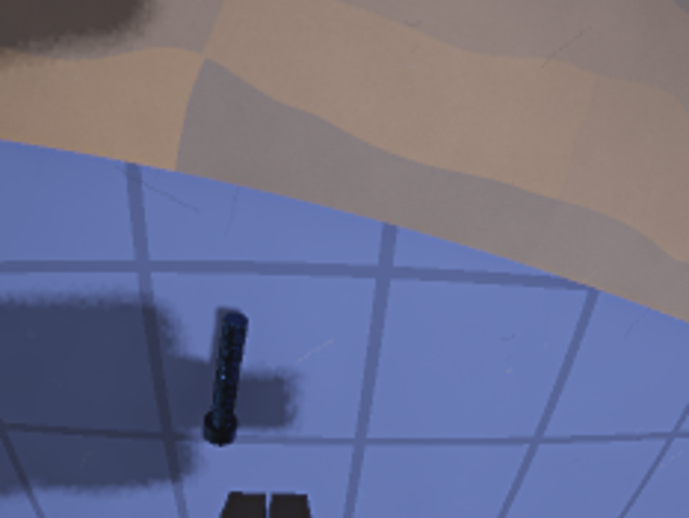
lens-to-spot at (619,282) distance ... 5.2 inches.
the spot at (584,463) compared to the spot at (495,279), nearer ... The spot at (495,279).
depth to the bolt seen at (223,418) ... 5.4 inches.
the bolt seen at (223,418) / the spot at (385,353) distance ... 1.8 inches.
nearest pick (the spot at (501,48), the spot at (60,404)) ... The spot at (501,48).
